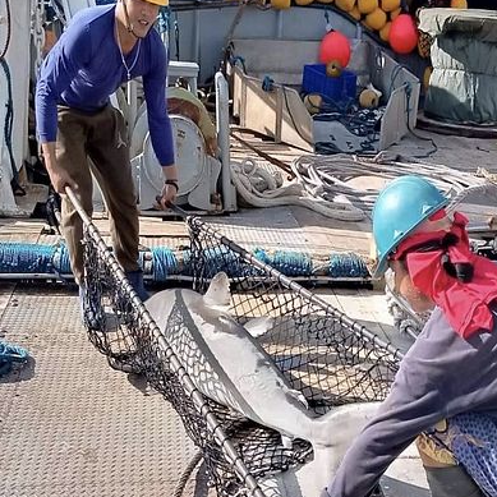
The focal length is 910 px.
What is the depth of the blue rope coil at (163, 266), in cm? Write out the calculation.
Edge pixels: (163, 246), (163, 281)
True size ≈ 20.8 cm
Size in pixels = 281 − 246 = 35 px
Distance from the camera = focal length × true size / size in pixels = 910 × 20.8 / 35 = 540.8 cm
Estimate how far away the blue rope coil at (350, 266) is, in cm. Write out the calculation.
Edge pixels: (328, 264), (367, 265)
True size ≈ 24.8 cm
Size in pixels = √((367 − 328)² + (265 − 264)²) = 39 px
Distance from the camera = focal length × true size / size in pixels = 910 × 24.8 / 39 = 578.7 cm
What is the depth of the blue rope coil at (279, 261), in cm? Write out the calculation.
Edge pixels: (253, 254), (313, 261)
True size ≈ 37.5 cm
Size in pixels = √((313 − 253)² + (261 − 254)²) = 60 px
Distance from the camera = focal length × true size / size in pixels = 910 × 37.5 / 60 = 568.8 cm
